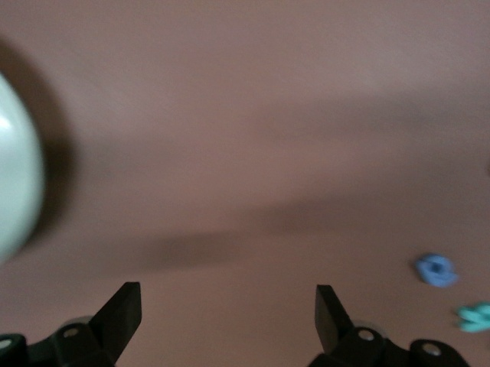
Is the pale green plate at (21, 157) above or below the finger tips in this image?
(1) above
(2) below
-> 1
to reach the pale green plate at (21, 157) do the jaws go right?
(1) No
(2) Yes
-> 1
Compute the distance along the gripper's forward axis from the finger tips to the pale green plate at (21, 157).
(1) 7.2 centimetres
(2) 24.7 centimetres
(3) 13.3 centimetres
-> 1
